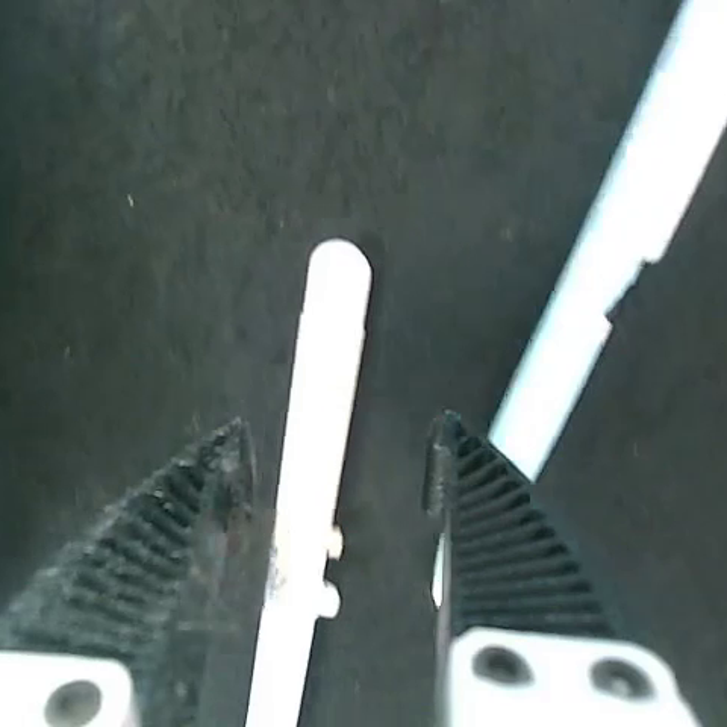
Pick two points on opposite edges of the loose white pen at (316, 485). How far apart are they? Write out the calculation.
True size ≈ 1.3 cm
Opposite edges: (279, 480), (339, 489)
Apparent size = √((339 - 279)² + (489 - 480)²) = 61 px
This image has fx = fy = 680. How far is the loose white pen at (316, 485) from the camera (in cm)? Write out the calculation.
Depth = focal length × true size / apparent size = 680 × 1.3 / 61 = 14.5 cm
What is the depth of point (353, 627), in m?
0.170
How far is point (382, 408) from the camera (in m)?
0.152
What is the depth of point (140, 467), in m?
0.158
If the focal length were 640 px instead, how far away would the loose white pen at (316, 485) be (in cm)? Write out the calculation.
Depth = focal length × true size / apparent size = 640 × 1.3 / 61 = 13.6 cm
